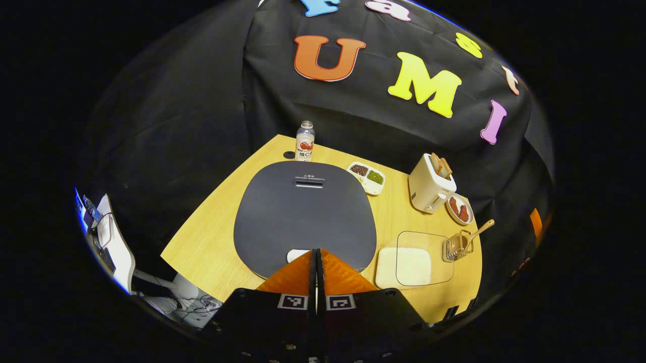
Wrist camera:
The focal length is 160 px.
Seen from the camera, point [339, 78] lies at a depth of 55cm.
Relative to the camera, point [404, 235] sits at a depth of 33cm.
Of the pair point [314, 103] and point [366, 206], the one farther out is point [314, 103].
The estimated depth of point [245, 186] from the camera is 47cm.
